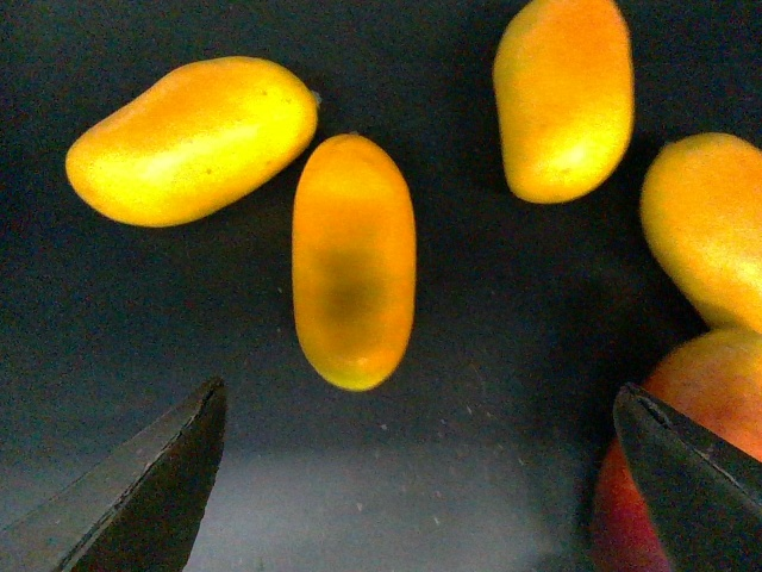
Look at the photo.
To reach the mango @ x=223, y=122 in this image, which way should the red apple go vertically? Up
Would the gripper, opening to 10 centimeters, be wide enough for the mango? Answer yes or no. Yes
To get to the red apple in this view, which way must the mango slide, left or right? Right
